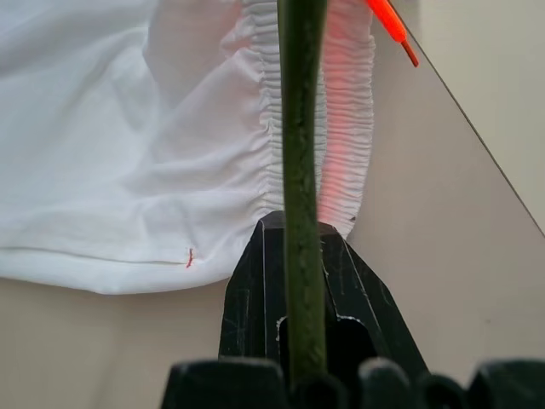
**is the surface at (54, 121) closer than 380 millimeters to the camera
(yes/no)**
Yes

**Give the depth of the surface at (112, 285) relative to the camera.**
16.1 centimeters

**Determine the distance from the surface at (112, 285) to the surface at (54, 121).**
10.5 centimeters

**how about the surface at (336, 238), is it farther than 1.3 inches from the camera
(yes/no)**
Yes

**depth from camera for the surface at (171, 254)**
14.9 centimeters

